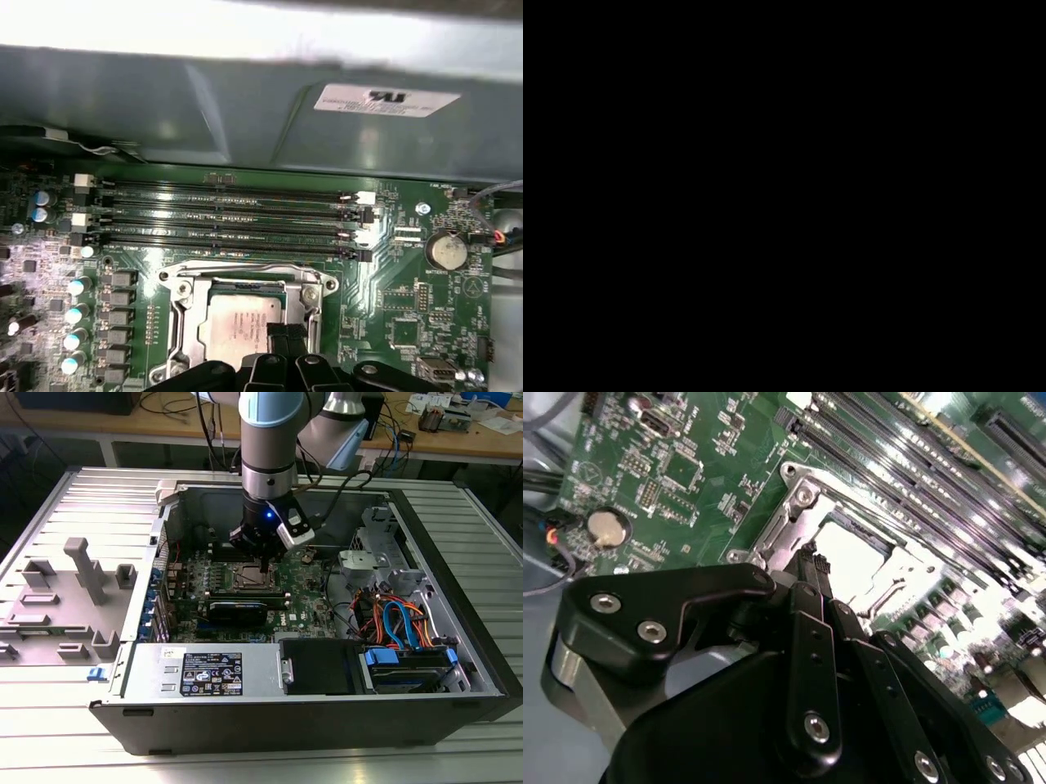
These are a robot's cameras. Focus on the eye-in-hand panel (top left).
Query: camera to the round coin battery at pixel 447,249 distance pls
A rough figure will do.
Result: ~18 centimeters
Query: 5 centimeters wide hole, the round coin battery at pixel 447,249 pass or not
Reply YES or NO.
Result: YES
Query: Between the round coin battery at pixel 447,249 and the cpu cover at pixel 186,289, what's the distance? A rough figure will do.
Result: ~15 centimeters
Query: What depth does the camera see the cpu cover at pixel 186,289 at? A rough figure will do.
Result: ~18 centimeters
